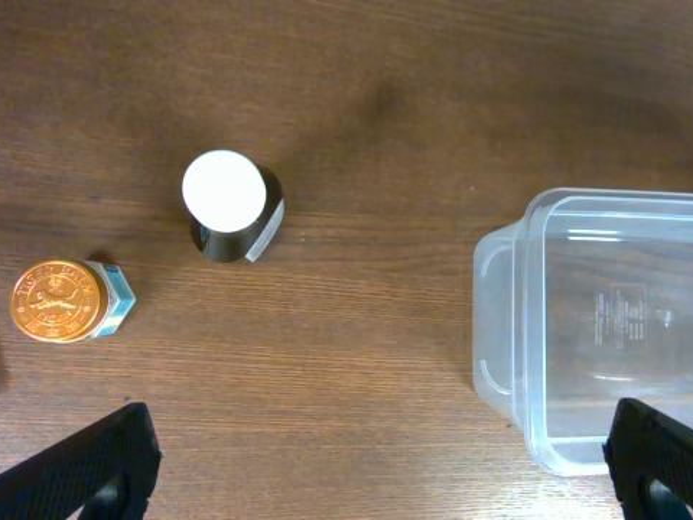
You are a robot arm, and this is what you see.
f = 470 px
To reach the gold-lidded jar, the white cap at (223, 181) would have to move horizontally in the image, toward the left.
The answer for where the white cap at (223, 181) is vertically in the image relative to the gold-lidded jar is up.
